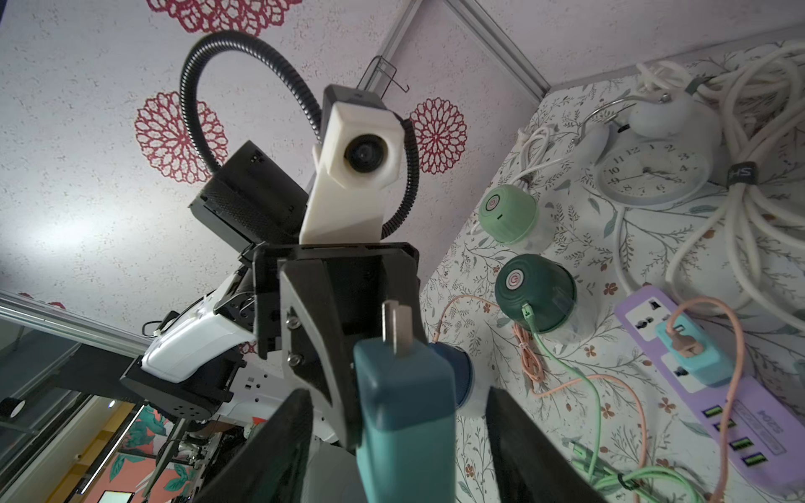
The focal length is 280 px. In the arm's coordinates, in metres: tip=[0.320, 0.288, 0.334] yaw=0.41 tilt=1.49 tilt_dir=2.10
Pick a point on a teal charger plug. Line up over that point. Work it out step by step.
Teal charger plug: pixel (711, 365)
Where the gripper would land: (400, 406)
Gap right in the picture: about 0.059 m
Gap up in the picture: about 0.078 m
Picture right, in the arm's axes = (cos(yaw), sin(yaw)) = (cos(0.41), sin(0.41)) = (0.917, 0.399)
Picture up, in the arm's axes = (-sin(yaw), cos(yaw)) = (-0.399, 0.917)
Move = gap right * picture right + gap up * picture up = 0.059 * (0.917, 0.399) + 0.078 * (-0.399, 0.917) = (0.023, 0.095) m
New position = tip + move = (0.320, 0.288) + (0.023, 0.095) = (0.343, 0.383) m
Distance to move = sqrt(0.023^2 + 0.095^2) = 0.098 m
Lined up to begin with (within 0.02 m)? 0.098 >= 0.02, so no
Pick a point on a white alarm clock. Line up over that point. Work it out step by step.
White alarm clock: pixel (650, 163)
Where the gripper would land: (400, 406)
Gap right in the picture: about 0.153 m
Gap up in the picture: about 0.265 m
Picture right, in the arm's axes = (cos(yaw), sin(yaw)) = (cos(0.41), sin(0.41)) = (0.917, 0.399)
Picture up, in the arm's axes = (-sin(yaw), cos(yaw)) = (-0.399, 0.917)
Move = gap right * picture right + gap up * picture up = 0.153 * (0.917, 0.399) + 0.265 * (-0.399, 0.917) = (0.035, 0.304) m
New position = tip + move = (0.320, 0.288) + (0.035, 0.304) = (0.355, 0.592) m
Distance to move = sqrt(0.035^2 + 0.304^2) = 0.306 m
Lined up to begin with (within 0.02 m)? 0.306 >= 0.02, so no
